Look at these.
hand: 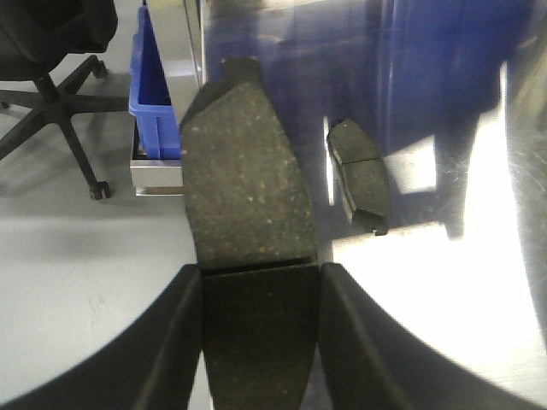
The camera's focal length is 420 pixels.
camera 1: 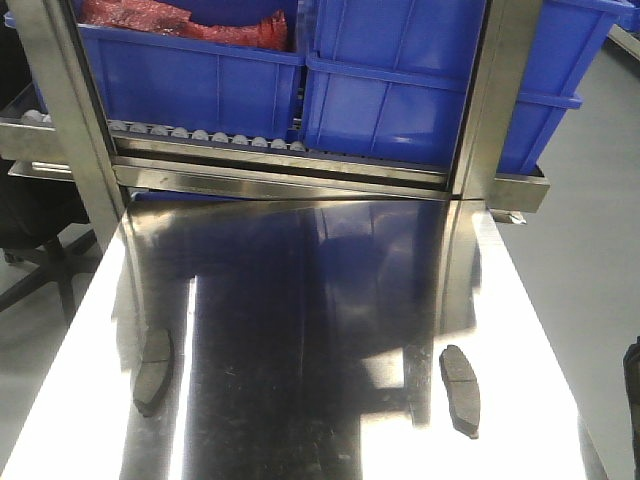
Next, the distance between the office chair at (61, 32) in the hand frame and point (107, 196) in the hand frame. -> Best guess: 50.5 cm.
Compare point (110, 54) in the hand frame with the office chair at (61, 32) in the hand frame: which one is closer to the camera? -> The office chair at (61, 32) in the hand frame.
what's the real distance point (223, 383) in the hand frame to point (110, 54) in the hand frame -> Close to 165.7 cm.
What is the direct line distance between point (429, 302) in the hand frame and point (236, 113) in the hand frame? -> It comes to 25.1 cm.
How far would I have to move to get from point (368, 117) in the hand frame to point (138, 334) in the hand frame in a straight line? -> Roughly 33.7 cm.
